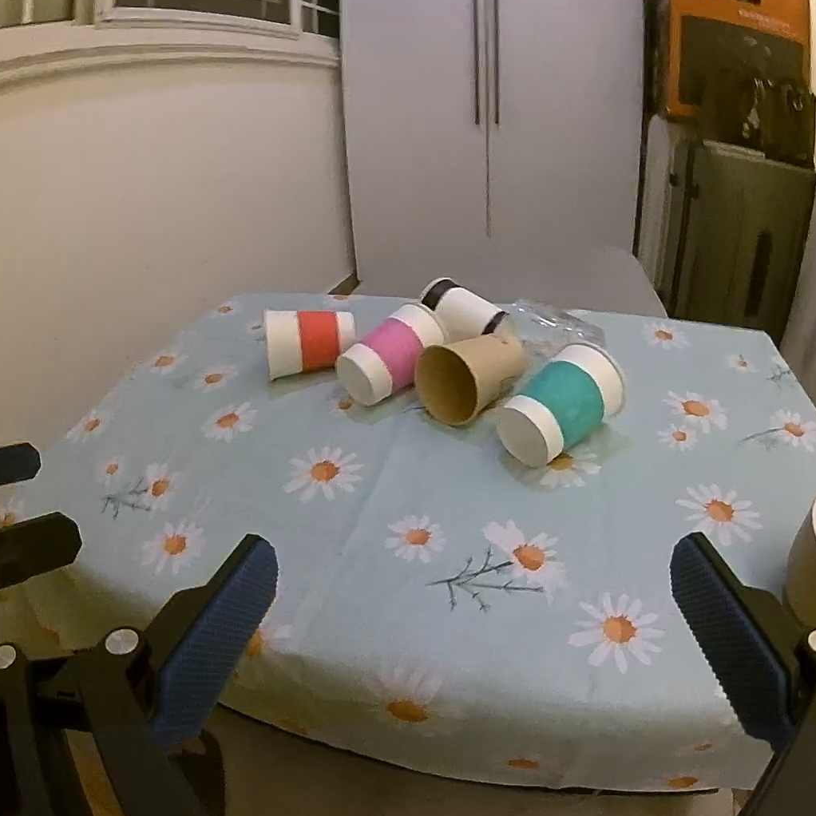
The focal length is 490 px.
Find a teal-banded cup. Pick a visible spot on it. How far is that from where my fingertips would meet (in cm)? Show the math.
Where the fingertips would meet: at (473, 541), depth ~ 12.9 cm
Teal-banded cup: at (580, 389), depth ~ 36.2 cm
Ahead = object depth - fingertip depth = 36.2 - 12.9 = 23.3 cm
Right of the fingertips ~ 8.2 cm
Down from the fingertips ~ -4.9 cm
Straight-line distance = sqrt(ahead**2 + right**2 + down**2) = sqrt(23.3**2 + 8.2**2 + (-4.9)**2) = 25.2 cm
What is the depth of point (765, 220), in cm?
95.2
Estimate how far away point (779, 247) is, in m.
0.969
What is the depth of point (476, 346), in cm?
40.9
